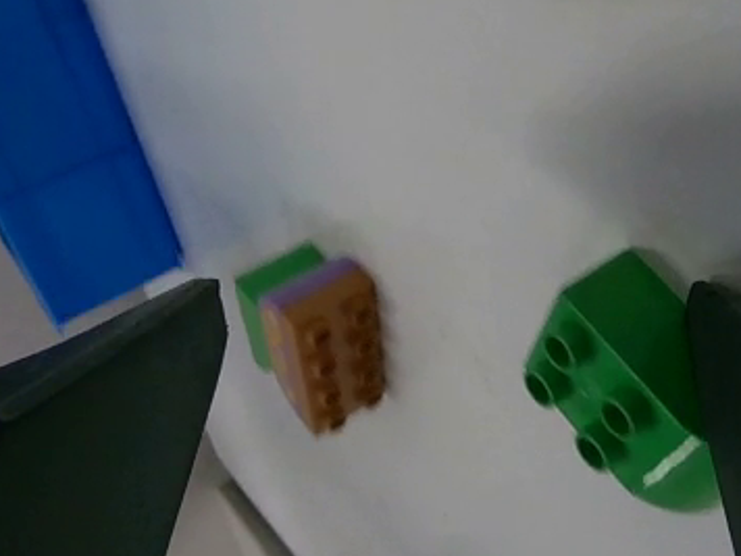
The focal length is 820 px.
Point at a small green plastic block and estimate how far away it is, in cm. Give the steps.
Location: (608, 361)
Opposite edges: (592, 271), (631, 493)
Size in the image = √((631 − 592)² + (493 − 271)²) = 225 px
Physical size ≈ 4.2 cm
Distance from the camera = focal length × physical size ÷ size in the image = 820 × 4.2 ÷ 225 = 15.3 cm
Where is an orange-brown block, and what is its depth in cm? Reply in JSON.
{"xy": [323, 319], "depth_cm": 26.9}
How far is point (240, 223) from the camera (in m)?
0.364
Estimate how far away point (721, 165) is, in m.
0.128
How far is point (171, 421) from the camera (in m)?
0.124
